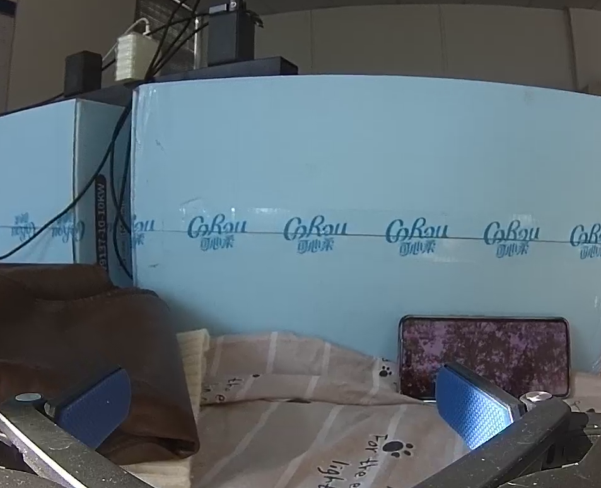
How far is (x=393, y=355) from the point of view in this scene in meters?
0.403

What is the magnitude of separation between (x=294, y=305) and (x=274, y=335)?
3.1 cm

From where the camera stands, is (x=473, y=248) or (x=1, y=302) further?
(x=473, y=248)

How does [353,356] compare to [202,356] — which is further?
[353,356]

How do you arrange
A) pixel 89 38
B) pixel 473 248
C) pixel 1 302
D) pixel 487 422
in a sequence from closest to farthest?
pixel 487 422
pixel 1 302
pixel 473 248
pixel 89 38

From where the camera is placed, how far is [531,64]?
3482 millimetres

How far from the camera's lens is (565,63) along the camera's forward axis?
133.34 inches

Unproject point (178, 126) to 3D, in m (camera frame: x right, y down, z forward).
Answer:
(-0.109, -0.106, 0.405)

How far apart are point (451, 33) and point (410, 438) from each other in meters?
4.109

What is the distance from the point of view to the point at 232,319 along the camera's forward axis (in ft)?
1.357

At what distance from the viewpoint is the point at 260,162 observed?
401 mm

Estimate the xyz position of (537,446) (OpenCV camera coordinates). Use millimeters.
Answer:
(46, 39, 77)

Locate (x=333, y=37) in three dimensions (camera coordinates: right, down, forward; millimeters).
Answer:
(306, -1865, 3969)

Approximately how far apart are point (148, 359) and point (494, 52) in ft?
13.540

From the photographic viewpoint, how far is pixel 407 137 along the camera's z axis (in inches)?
15.19

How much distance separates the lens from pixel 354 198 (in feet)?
1.296

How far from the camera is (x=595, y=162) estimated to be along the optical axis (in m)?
0.369

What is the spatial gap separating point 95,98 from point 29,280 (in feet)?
0.958

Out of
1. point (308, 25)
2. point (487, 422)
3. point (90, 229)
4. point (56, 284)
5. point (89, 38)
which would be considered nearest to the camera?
point (487, 422)

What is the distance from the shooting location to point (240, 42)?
0.461 meters

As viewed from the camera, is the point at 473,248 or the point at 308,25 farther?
the point at 308,25

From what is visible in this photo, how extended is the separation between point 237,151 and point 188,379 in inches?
7.76

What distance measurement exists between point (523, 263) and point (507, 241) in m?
0.025
